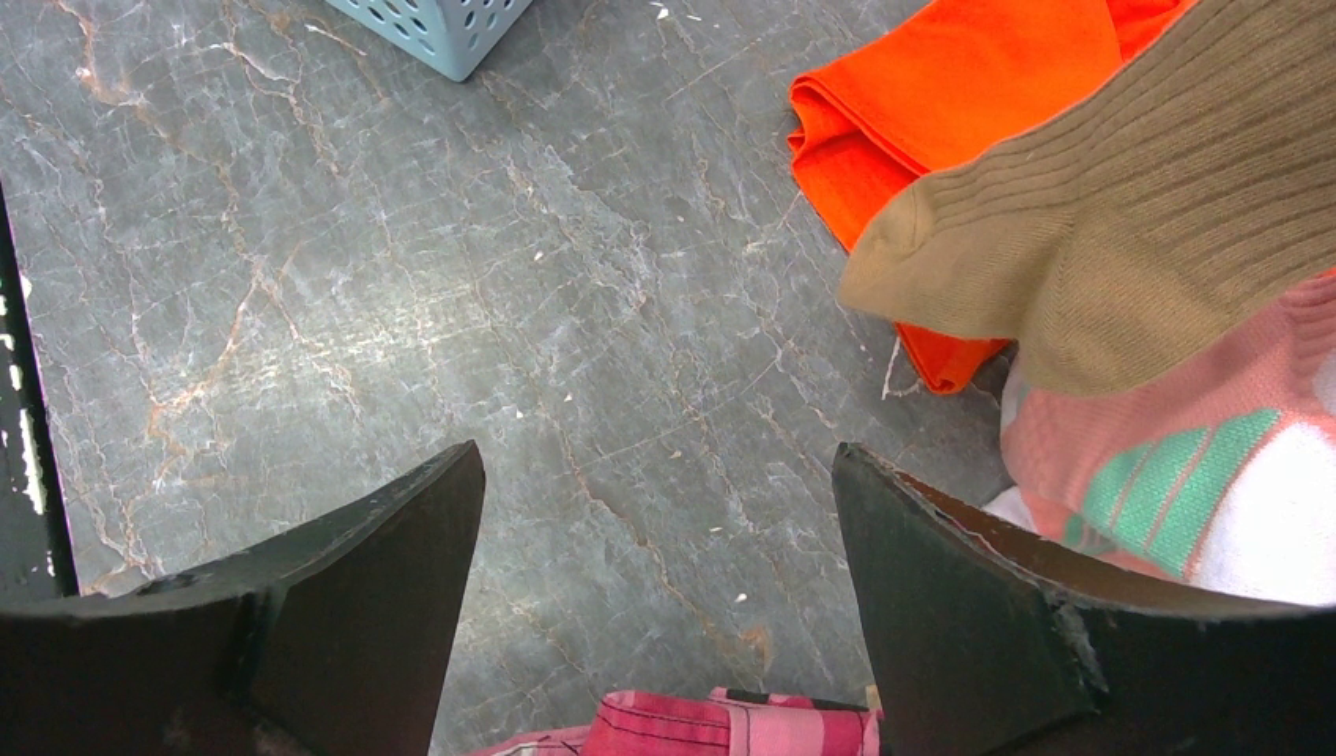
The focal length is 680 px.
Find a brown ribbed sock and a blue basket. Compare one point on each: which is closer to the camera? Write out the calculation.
Brown ribbed sock: at (1125, 229), depth ~ 16.5 cm
Blue basket: at (448, 32), depth ~ 31.0 cm
Comparison: 16.5 < 31.0
Closer: brown ribbed sock
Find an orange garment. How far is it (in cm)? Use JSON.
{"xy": [985, 63], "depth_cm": 35.6}
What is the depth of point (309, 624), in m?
0.076
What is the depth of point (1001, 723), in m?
0.076
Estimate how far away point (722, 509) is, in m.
0.322
